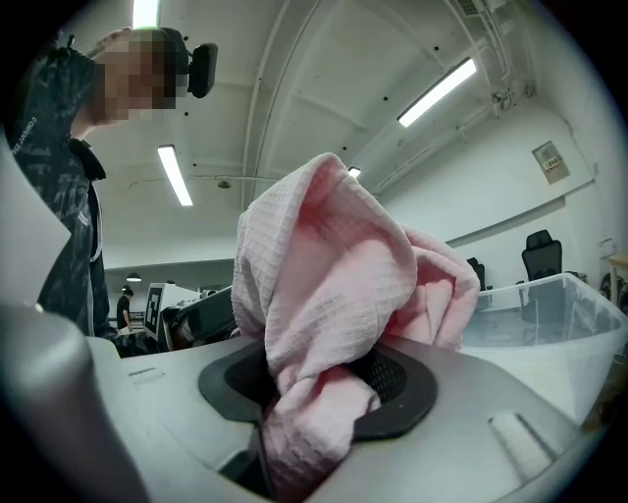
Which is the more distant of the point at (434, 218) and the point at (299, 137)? the point at (434, 218)
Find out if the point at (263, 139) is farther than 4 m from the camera no
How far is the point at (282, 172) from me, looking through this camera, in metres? 2.67 m
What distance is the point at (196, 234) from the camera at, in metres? 2.83 m
